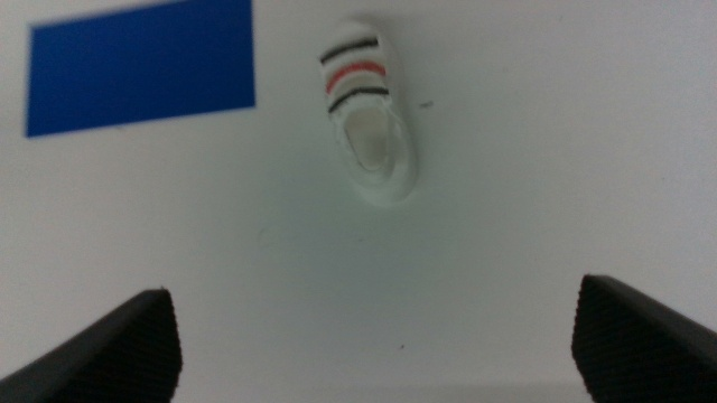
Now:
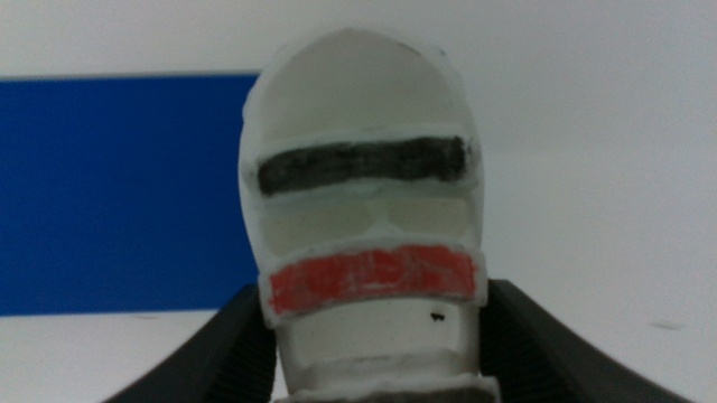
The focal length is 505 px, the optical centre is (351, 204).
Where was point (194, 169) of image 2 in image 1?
[182, 43]
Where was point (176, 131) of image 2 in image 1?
[176, 27]
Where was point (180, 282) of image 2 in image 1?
[172, 101]
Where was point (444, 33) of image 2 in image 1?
out of view
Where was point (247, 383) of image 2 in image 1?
on the gripper
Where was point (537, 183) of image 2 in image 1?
[359, 29]
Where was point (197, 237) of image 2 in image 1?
[181, 76]
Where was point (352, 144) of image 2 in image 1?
out of view
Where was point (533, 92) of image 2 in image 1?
out of view
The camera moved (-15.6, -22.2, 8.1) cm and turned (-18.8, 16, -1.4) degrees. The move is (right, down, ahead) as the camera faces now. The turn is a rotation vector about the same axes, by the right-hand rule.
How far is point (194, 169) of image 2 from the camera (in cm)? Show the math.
Match in image 1: (182, 43)
Lens distortion: small
Without the rotation = (182, 43) rotated by (18.8, -16, 1.4) degrees = (-48, -230)
Disparity in y = -230 − 169 = -399 px
Pixels from centre = -230 − 204 = -434 px
Depth = (focal length × move down − pixels from centre × move ahead) ÷ disparity = (505 × (-22.2) − (-434) × 8.1) ÷ (-399) = (-11211 − (-3515.4)) ÷ (-399) = -7695.6 ÷ (-399) = 19.3 cm
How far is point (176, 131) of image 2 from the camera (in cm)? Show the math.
Match in image 1: (176, 27)
Lens distortion: small
Without the rotation = (176, 27) rotated by (18.8, -16, 1.4) degrees = (-62, -260)
Disparity in y = -260 − 131 = -391 px
Pixels from centre = -260 − 204 = -464 px
Depth = (focal length × move down − pixels from centre × move ahead) ÷ disparity = (505 × (-22.2) − (-464) × 8.1) ÷ (-391) = (-11211 − (-3758.4)) ÷ (-391) = -7452.6 ÷ (-391) = 19.1 cm
